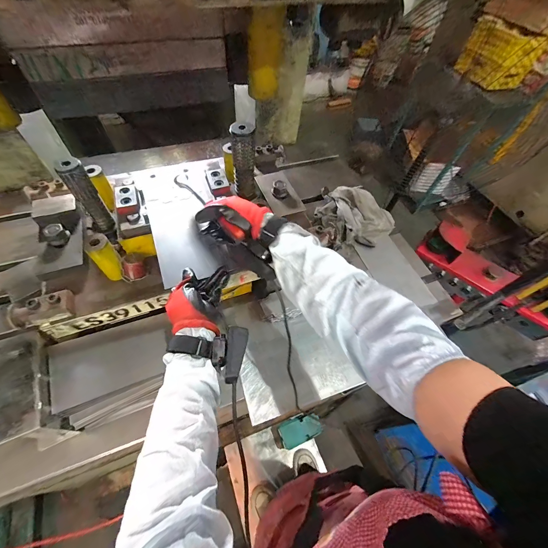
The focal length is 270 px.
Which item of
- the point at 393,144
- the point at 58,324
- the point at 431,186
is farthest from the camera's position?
the point at 393,144

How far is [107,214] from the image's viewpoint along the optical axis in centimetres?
54.4

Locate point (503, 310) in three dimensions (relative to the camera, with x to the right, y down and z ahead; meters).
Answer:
(0.924, 0.147, 1.073)

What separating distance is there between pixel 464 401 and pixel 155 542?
28.2cm

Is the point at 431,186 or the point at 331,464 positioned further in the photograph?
the point at 431,186

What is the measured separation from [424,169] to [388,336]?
2392mm

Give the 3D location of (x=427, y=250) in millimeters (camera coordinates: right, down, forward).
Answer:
(659, -102, 1148)

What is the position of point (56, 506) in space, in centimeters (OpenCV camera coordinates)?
(-96.7, 103.3, 118.4)

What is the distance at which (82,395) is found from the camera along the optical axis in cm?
46.7

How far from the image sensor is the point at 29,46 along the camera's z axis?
0.264 metres

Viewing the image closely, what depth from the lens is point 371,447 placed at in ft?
3.992

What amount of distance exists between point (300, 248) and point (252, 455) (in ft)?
3.777

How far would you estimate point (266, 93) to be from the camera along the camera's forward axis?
0.347 meters

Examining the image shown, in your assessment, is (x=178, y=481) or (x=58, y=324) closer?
(x=178, y=481)

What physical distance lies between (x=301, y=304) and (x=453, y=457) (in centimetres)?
21.3

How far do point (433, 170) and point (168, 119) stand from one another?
2.002 meters

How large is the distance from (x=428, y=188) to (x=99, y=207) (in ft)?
8.008

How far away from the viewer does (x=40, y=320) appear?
0.457 metres

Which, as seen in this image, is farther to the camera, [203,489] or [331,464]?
[331,464]

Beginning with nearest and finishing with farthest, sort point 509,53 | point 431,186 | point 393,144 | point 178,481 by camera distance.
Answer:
point 178,481 < point 509,53 < point 431,186 < point 393,144

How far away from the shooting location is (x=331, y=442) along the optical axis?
48.82 inches

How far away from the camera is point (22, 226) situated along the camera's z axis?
0.781m

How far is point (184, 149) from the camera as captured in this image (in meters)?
1.345
